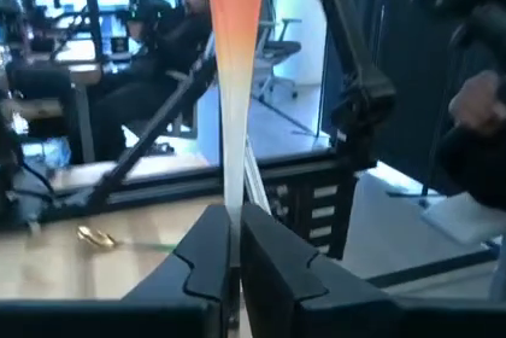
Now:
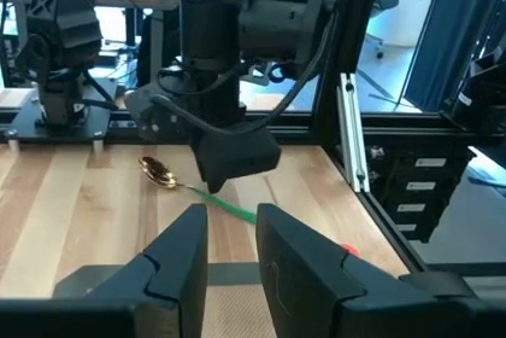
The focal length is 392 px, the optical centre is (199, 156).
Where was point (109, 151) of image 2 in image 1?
[45, 230]
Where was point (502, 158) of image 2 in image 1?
[410, 171]
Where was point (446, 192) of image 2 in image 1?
[345, 214]
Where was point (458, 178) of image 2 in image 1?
[351, 200]
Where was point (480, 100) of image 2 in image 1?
[351, 136]
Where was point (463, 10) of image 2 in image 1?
hidden
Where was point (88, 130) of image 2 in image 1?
[23, 216]
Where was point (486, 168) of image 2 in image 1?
[399, 181]
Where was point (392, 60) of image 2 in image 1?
[306, 98]
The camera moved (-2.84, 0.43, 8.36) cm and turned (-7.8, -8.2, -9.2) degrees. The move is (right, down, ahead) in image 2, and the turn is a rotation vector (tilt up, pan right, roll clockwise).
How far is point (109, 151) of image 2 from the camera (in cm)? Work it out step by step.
In image 1: (45, 230)
Lens distortion: small
Corrected for the turn = (45, 230) rotated by (7.8, 8.2, 9.2) degrees = (103, 154)
Disparity in x = 103 − 109 = -6 px, too small to triangulate
Estimated depth ≈ 52.2 cm
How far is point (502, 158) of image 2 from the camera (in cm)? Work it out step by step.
In image 1: (410, 171)
Lens distortion: too large to triangulate
Estimated depth ≈ 209.2 cm
